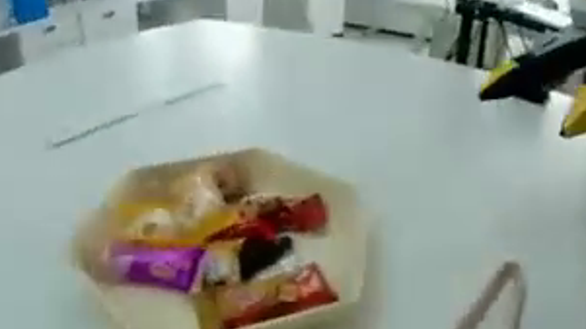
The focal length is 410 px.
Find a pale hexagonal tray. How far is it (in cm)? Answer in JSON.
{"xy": [162, 318], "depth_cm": 23.0}
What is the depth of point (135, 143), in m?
0.457
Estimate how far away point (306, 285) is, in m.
0.246
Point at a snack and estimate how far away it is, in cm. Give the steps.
Location: (265, 298)
Edge pixels: (198, 313), (327, 284)
Span in the image = sqrt((327 - 198)**2 + (313 - 284)**2) = 132 px
True span ~ 8.1 cm
Depth = focal length * true span / span in the image = 410 * 8.1 / 132 = 25.2 cm
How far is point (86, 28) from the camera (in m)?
2.100
